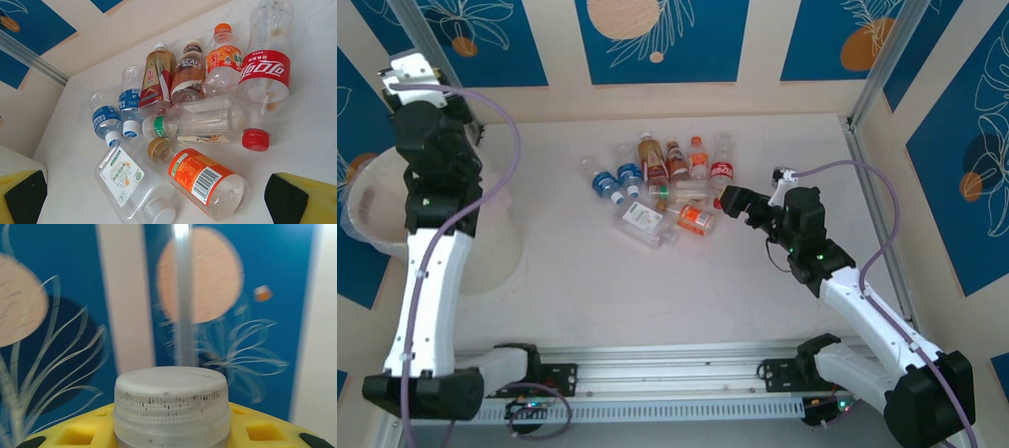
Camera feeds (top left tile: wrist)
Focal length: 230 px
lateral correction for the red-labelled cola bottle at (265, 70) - right
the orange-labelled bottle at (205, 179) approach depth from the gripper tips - 12 centimetres
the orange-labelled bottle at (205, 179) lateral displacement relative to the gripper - 6 centimetres to the right
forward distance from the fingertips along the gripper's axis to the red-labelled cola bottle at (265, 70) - 20 centimetres
